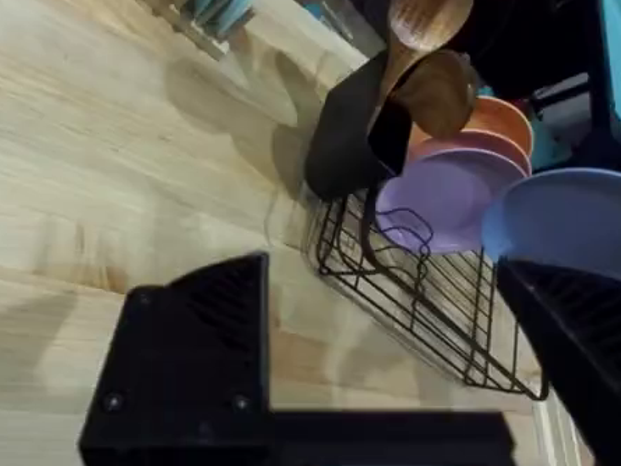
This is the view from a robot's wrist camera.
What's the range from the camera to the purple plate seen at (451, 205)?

~0.651 m

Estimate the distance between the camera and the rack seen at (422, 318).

~0.693 m

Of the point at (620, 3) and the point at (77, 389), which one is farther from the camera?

The point at (620, 3)

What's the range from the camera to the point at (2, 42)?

~0.370 m

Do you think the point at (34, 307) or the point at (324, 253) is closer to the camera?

The point at (34, 307)

